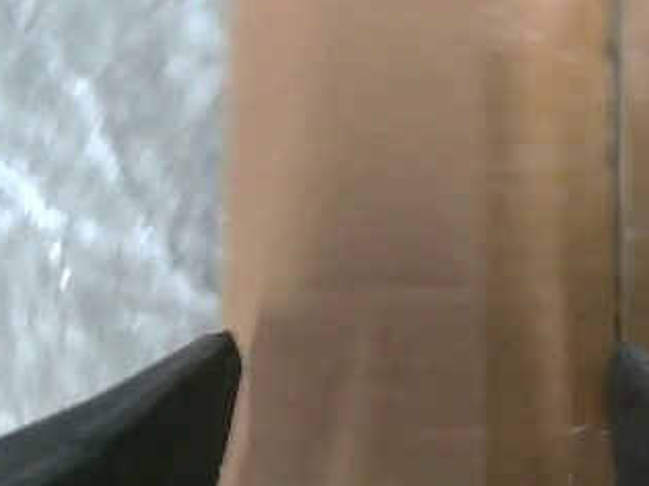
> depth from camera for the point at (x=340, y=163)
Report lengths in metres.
0.161 metres.
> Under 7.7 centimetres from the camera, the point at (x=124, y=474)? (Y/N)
N.
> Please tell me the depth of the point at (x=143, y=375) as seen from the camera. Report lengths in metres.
0.127 metres.
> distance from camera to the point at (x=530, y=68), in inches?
5.9 inches.
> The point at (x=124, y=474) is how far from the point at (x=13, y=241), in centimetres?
23.3 centimetres.
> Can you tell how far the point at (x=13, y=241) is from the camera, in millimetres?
319 millimetres.
